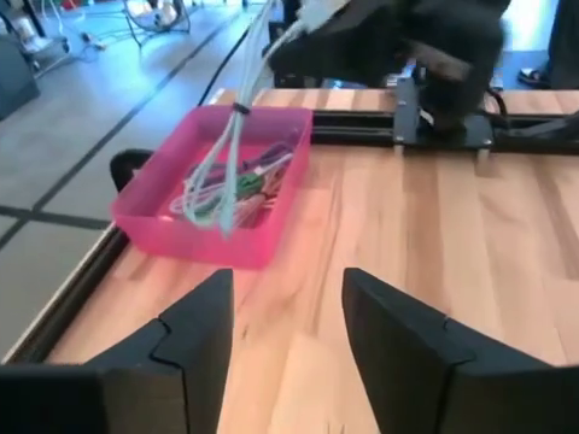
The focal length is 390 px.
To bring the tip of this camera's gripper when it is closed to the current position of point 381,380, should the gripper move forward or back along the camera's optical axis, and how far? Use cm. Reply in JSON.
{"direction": "back", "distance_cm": 2.6}

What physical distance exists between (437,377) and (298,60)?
24.9cm

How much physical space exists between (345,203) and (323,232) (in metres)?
0.057

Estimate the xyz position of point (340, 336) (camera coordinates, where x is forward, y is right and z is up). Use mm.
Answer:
(361, 46, -110)

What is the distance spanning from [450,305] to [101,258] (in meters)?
0.375

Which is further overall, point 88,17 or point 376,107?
point 88,17

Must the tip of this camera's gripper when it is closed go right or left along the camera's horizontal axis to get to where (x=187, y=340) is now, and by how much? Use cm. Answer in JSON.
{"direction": "left", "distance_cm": 1.7}

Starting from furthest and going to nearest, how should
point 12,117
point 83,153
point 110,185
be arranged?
1. point 12,117
2. point 83,153
3. point 110,185

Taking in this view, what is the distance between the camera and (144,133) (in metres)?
2.455

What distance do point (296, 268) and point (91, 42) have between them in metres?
4.380

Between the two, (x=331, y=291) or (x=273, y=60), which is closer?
(x=273, y=60)

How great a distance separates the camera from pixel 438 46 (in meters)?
0.263

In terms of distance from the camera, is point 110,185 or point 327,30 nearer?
point 327,30

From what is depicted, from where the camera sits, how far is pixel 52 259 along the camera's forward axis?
161.4 centimetres

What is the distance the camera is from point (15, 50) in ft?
9.484

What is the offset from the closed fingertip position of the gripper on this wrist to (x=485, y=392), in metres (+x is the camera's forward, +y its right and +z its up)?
(-0.057, 0.025, -0.003)

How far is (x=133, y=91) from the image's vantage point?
118.80 inches

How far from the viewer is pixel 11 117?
2.822m

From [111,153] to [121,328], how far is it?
2.182 m

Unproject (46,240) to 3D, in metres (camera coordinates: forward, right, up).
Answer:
(1.716, -1.132, -0.109)

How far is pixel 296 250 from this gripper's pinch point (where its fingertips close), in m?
0.336

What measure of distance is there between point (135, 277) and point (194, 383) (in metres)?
0.403

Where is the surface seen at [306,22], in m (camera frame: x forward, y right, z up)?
(0.264, 0.011, 0.130)

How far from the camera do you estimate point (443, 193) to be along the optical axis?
49.6 centimetres

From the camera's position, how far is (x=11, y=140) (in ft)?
8.351

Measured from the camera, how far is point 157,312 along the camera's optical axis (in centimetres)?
39.4

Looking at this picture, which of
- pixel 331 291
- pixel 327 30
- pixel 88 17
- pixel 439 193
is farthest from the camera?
pixel 88 17
